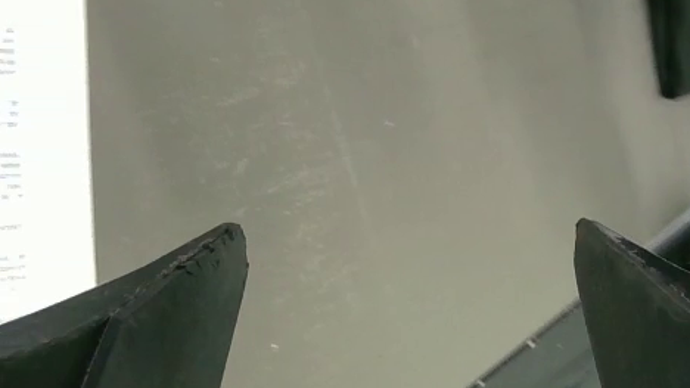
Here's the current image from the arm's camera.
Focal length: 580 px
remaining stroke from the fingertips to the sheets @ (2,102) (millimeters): 85
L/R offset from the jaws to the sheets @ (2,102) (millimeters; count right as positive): -166
